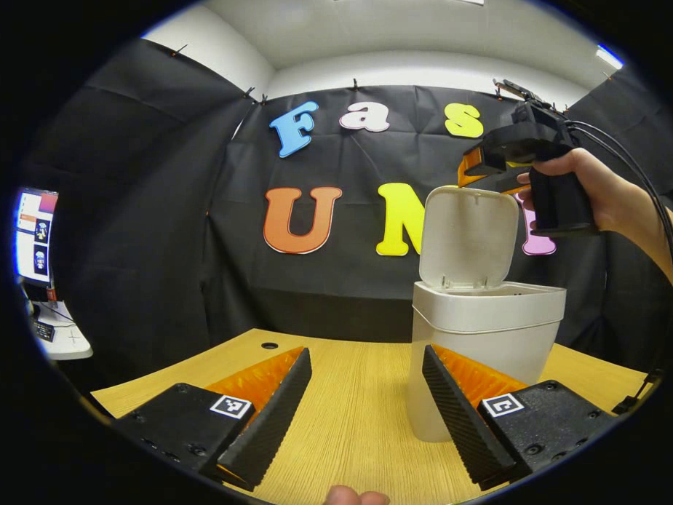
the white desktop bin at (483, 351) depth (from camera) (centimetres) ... 19
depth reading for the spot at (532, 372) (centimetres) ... 17
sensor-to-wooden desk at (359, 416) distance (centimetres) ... 32
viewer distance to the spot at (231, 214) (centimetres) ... 84
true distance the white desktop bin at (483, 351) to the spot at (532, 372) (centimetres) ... 10
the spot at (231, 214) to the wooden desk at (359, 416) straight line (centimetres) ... 85
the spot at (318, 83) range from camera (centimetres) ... 92
